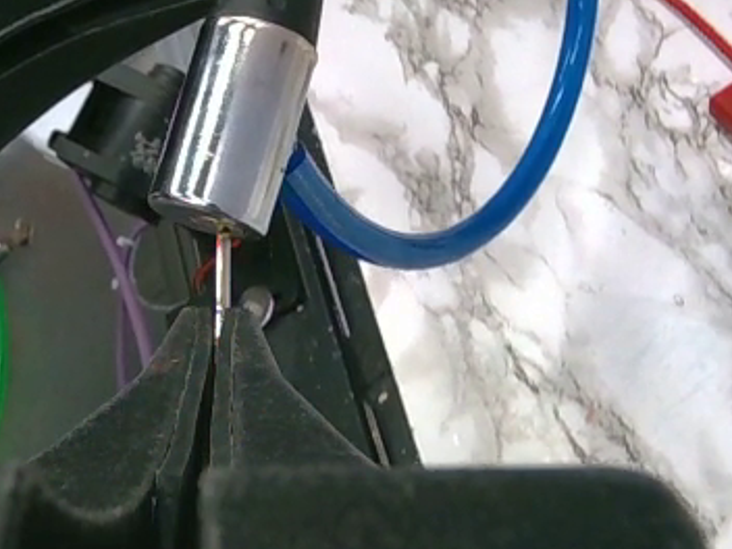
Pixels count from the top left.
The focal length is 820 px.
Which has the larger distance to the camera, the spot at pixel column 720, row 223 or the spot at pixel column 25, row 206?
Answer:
The spot at pixel column 25, row 206
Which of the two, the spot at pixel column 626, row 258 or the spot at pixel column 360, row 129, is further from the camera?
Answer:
The spot at pixel column 360, row 129
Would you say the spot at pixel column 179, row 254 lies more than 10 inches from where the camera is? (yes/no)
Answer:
Yes
